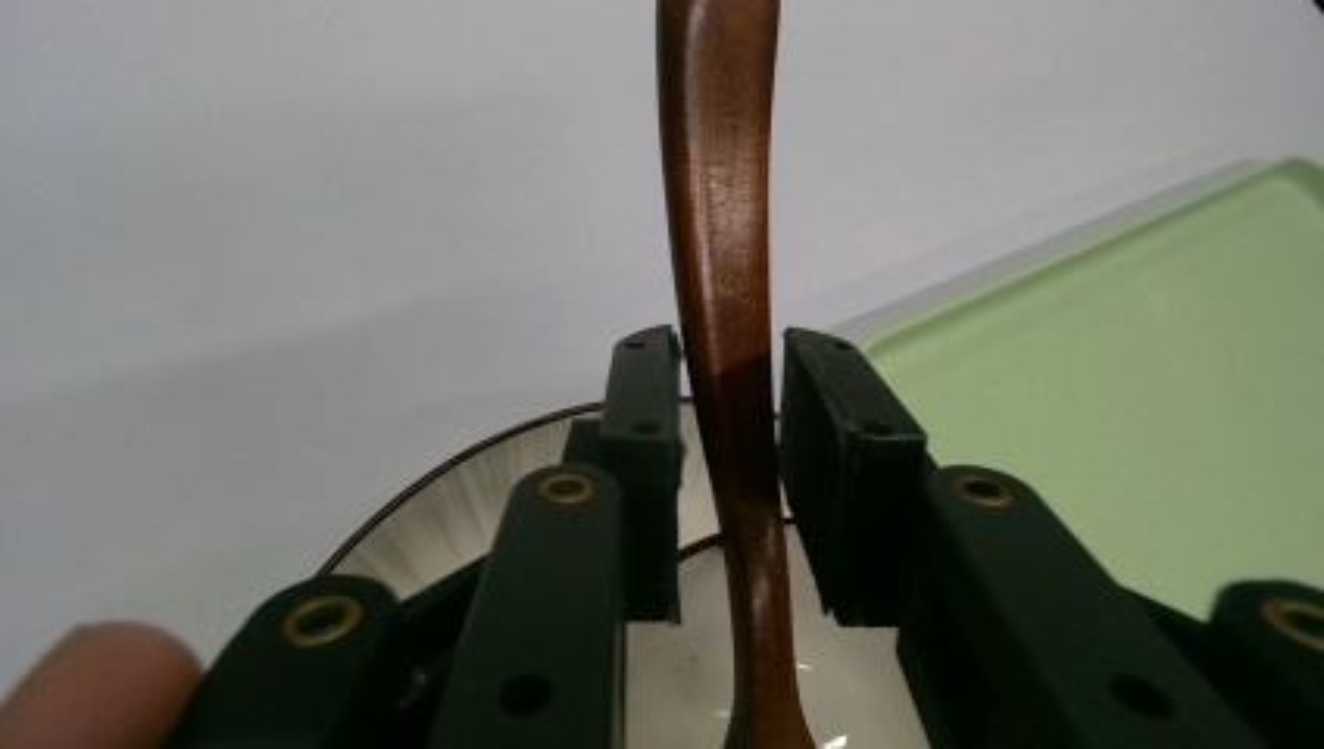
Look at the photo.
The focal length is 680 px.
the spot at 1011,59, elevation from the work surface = 0.0 cm
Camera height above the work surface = 17.0 cm
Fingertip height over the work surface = 7.5 cm
